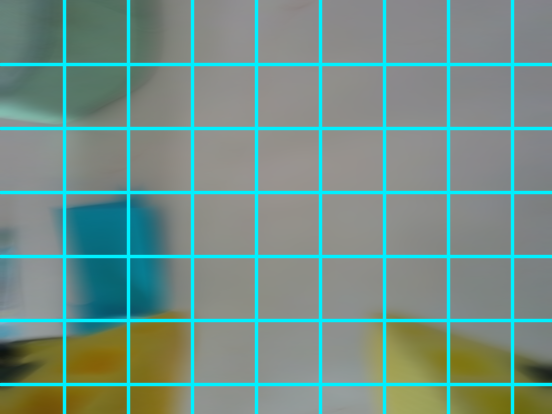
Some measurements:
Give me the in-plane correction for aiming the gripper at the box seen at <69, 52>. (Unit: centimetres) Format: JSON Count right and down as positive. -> {"right_cm": -15.5, "down_cm": -6.3}
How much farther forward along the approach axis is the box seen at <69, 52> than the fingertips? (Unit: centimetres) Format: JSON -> {"value_cm": 20.3}
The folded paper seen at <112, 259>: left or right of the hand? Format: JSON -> {"value": "left"}
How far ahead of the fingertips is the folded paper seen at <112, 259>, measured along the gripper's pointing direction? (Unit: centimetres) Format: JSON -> {"value_cm": 18.4}
